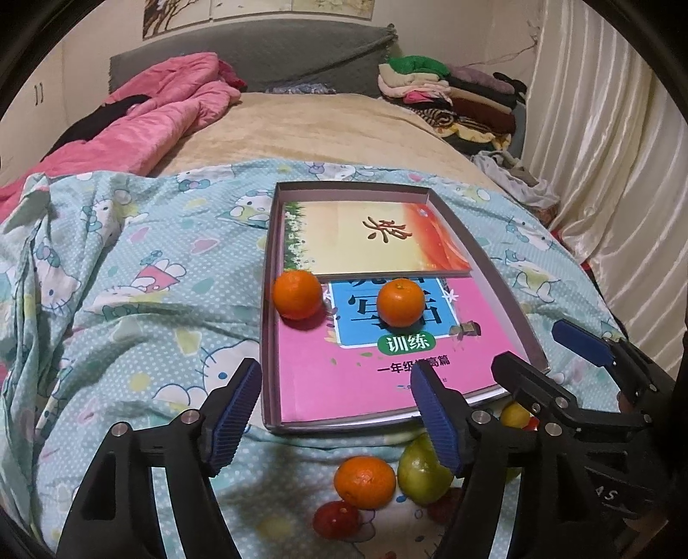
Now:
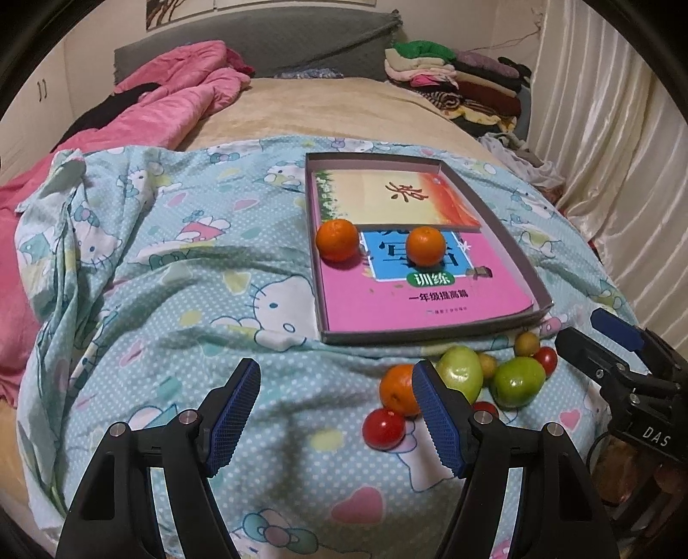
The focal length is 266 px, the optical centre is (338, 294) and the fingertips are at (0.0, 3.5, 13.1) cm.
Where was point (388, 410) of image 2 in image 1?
[341, 506]
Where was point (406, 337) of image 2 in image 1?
[367, 425]
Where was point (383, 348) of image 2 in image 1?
[339, 439]
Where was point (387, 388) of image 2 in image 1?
[340, 483]
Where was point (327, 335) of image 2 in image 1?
[270, 428]
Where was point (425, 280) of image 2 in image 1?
[399, 344]
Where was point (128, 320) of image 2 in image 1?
[85, 374]
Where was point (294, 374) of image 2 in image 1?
[237, 465]
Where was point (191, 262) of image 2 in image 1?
[141, 317]
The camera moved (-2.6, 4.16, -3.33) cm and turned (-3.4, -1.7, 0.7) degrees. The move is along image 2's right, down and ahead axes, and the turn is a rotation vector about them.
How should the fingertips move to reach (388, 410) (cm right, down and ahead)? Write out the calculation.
Same point in image 1: (341, 506)
Lens distortion: too large to triangulate
Estimated depth ≈ 16.1 cm
Right of the camera ≈ 3.3 cm
Down from the camera ≈ 7.6 cm
Offset = (right, down, depth) - fingertips = (3.3, 7.6, 16.1) - (0.0, 3.5, 13.1) = (3.3, 4.1, 3.0) cm
If I closed now, would that point be between the fingertips? no
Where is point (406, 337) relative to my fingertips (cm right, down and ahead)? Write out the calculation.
Same point in image 1: (367, 425)
Lens distortion: too large to triangulate
Estimated depth ≈ 18.2 cm
Right of the camera ≈ 4.8 cm
Down from the camera ≈ 3.0 cm
Offset = (right, down, depth) - fingertips = (4.8, 3.0, 18.2) - (0.0, 3.5, 13.1) = (4.8, -0.5, 5.1) cm
If I closed now, would that point be between the fingertips? no
